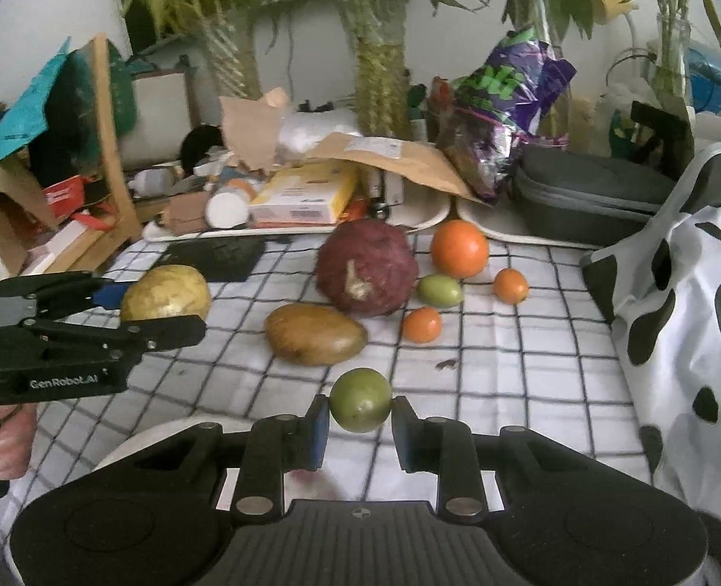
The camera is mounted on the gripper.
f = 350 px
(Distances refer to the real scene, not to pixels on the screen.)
> What is the Euclidean distance between the point at (192, 217) and the point at (531, 277)? No need to be exact. Spell it out.
thirty-nine centimetres
> Give me the depth of the point at (525, 49). No need to be exact. Spell it out.
twenty-nine centimetres
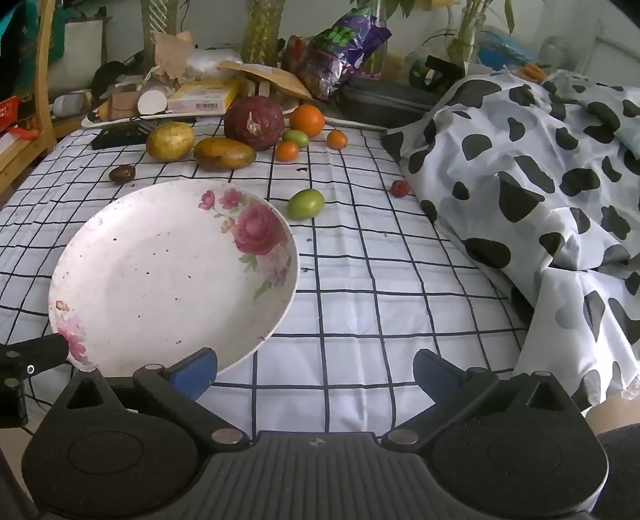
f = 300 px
> What is the Euclidean distance between the point at (521, 292) and the point at (467, 391)? No need to be exact. Spell it out.
twenty-four centimetres
> Give me the depth of the point at (116, 151). No need to be exact. Spell it out.
thirty-four centimetres
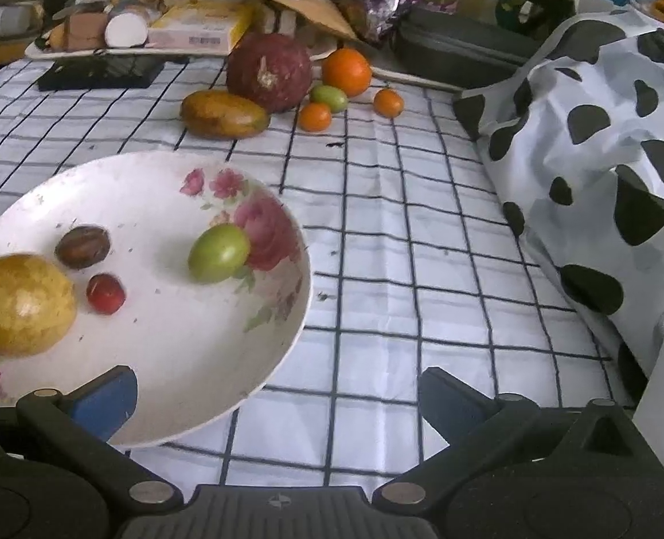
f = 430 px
> What is the Euclidean distance between the point at (409, 255) and the point at (495, 369)? No need to be exact. Spell it out.
nine centimetres
> Give me the depth of the point at (388, 158). No need to be exact. Spell it out.
thirty-five centimetres
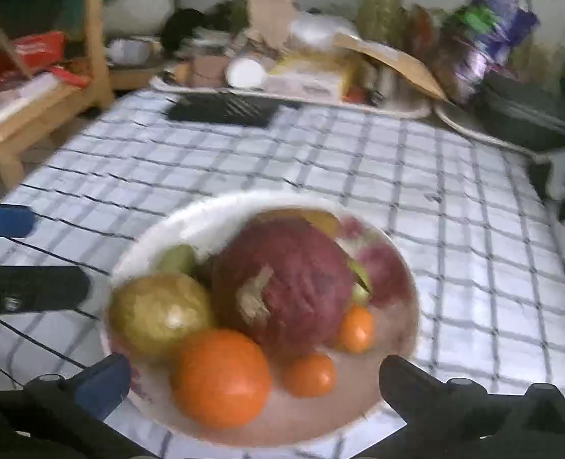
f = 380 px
> What is the Euclidean distance between the point at (72, 20) and the point at (558, 245)? No need to be exact. Spell it out.
one hundred eight centimetres
> Give me the depth of the point at (555, 73). No need to be exact. Spell it out.
forty-nine centimetres
